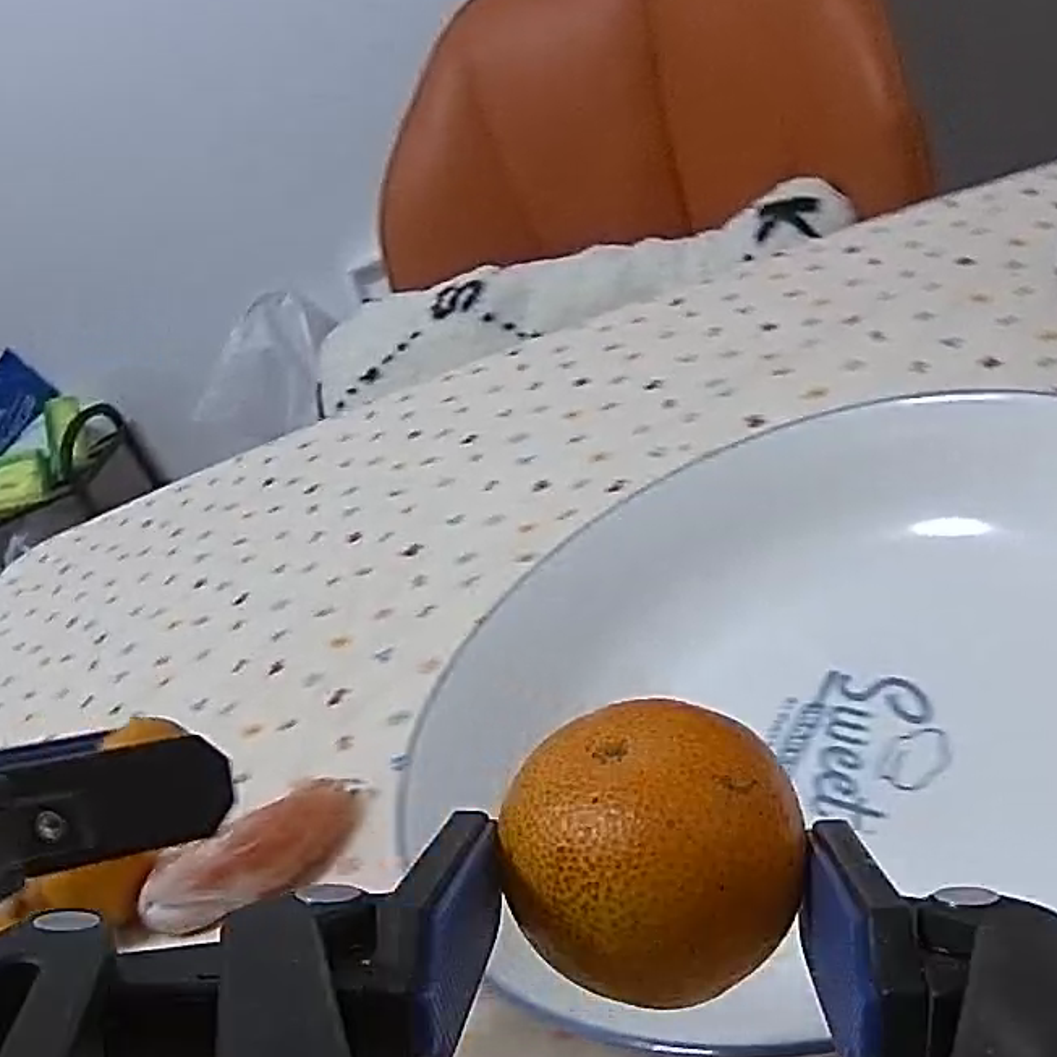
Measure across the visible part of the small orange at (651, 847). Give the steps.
Actual span ~ 3.5 cm
Endpoints: (651, 700), (651, 1006)
Span in pixels = 1006 - 700 = 306 px
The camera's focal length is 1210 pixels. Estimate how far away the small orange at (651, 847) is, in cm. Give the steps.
Distance = focal length * actual span / span in pixels = 1210 * 3.5 / 306 = 13.8 cm
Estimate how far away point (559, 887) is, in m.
0.128
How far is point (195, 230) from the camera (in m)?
1.803
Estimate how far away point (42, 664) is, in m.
0.523
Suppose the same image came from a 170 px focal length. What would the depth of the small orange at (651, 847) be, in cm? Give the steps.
Distance = focal length * actual span / span in pixels = 170 * 3.5 / 306 = 1.9 cm
